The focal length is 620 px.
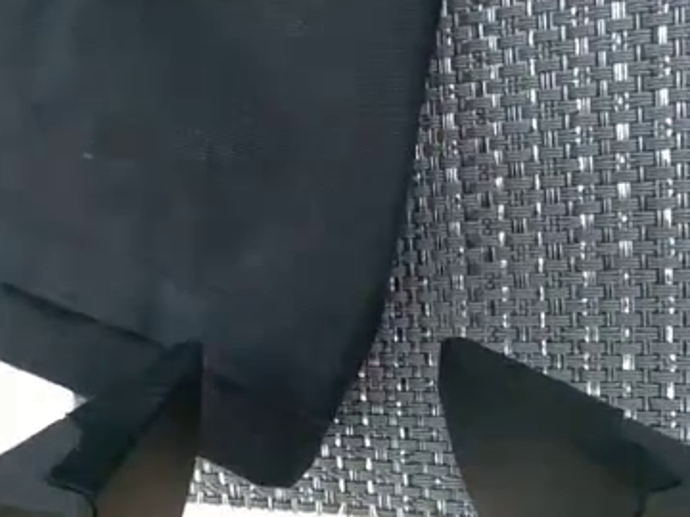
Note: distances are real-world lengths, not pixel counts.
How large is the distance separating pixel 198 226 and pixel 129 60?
0.127ft

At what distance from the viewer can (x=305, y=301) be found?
0.412 feet

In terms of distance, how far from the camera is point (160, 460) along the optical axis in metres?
0.08

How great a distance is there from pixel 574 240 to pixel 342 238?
44 millimetres

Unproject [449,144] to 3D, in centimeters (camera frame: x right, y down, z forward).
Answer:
(2.0, -2.2, 12.3)

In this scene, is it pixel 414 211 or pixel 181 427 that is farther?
pixel 414 211

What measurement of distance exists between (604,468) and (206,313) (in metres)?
0.09

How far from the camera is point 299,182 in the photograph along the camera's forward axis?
0.12 m

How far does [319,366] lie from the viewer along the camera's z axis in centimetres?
12.8

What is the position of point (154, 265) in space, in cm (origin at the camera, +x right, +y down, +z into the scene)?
(-4.2, 0.1, 13.4)

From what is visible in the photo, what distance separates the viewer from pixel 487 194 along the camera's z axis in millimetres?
124

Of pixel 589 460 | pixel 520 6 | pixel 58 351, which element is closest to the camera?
pixel 589 460

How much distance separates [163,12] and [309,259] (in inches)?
2.33

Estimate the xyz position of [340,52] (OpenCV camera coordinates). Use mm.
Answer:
(-1, -39, 118)

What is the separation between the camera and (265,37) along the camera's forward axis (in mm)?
120

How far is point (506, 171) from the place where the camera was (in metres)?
0.12

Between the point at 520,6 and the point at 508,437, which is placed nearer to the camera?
the point at 508,437

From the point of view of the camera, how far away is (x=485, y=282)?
0.13 meters

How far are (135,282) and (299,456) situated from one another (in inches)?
2.08

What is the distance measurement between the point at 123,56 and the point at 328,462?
10.0 centimetres

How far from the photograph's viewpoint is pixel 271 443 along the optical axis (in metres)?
0.13

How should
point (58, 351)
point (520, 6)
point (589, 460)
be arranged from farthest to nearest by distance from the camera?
1. point (58, 351)
2. point (520, 6)
3. point (589, 460)
